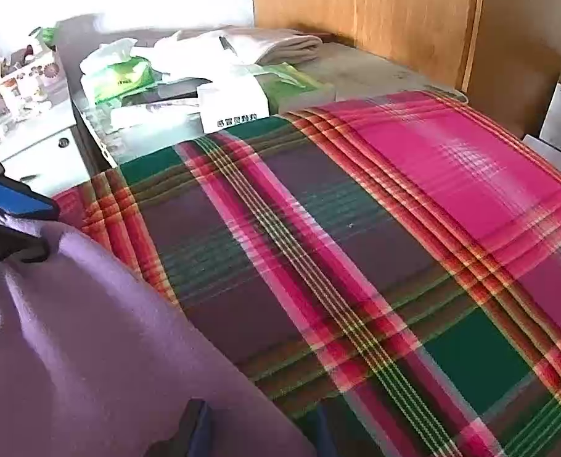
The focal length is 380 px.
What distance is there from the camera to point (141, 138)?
0.530 m

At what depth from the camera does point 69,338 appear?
13.7 centimetres

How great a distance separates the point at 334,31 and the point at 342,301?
890 millimetres

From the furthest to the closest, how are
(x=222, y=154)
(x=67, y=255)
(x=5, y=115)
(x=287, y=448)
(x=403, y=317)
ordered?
(x=5, y=115), (x=222, y=154), (x=67, y=255), (x=403, y=317), (x=287, y=448)

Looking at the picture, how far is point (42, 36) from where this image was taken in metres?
0.806

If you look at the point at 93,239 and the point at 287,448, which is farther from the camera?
the point at 93,239

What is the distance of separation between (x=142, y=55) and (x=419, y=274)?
739 millimetres

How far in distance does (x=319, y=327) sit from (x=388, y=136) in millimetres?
154

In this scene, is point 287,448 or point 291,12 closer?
point 287,448

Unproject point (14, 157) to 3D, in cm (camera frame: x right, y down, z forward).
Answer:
(-52.3, -17.4, 61.8)

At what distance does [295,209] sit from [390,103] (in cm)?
15.4

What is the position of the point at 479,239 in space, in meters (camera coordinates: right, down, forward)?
(0.104, 0.001, 0.180)

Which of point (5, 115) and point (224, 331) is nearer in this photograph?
point (224, 331)

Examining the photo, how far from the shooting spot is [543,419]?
0.110 m

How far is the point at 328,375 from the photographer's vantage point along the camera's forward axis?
130 millimetres

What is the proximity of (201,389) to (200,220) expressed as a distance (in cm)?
9.6

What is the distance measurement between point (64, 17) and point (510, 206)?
1.183 meters

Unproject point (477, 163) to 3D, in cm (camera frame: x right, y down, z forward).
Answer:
(13.1, -4.9, 22.9)

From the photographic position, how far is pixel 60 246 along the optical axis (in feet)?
0.587

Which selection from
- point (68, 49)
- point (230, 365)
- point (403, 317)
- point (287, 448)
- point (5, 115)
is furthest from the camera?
point (68, 49)

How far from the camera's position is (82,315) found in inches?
5.77

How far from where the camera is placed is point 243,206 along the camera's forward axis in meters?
0.199

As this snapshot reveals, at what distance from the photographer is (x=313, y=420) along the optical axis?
0.118 m
